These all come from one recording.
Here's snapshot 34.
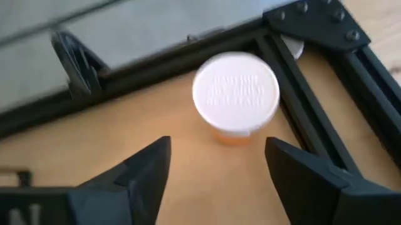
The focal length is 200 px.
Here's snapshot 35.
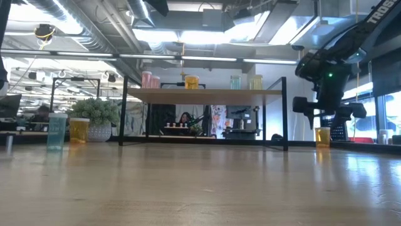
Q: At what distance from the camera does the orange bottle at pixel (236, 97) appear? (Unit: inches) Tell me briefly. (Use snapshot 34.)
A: Maybe 4.2 inches.
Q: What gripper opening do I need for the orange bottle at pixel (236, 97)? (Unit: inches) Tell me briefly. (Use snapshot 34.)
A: Probably around 1.8 inches.
